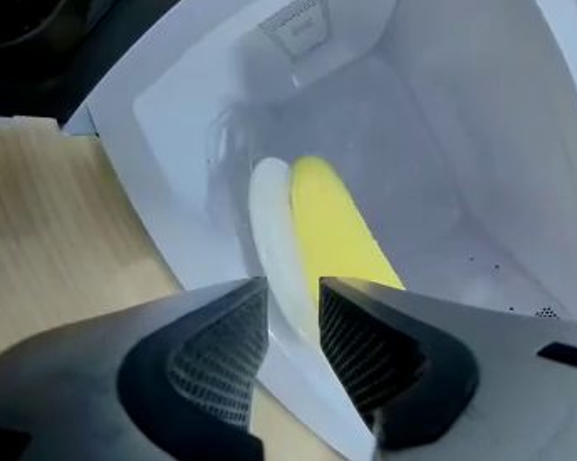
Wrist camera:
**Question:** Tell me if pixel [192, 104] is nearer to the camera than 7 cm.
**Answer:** No.

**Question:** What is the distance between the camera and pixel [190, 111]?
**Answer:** About 11.9 cm.

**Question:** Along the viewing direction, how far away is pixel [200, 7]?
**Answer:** About 6.1 cm.

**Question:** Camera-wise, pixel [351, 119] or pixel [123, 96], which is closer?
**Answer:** Pixel [123, 96].

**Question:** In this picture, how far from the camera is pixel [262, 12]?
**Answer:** About 7.0 cm.

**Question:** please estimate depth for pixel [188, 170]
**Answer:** About 11.7 cm.

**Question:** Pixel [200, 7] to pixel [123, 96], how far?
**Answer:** About 5.2 cm.

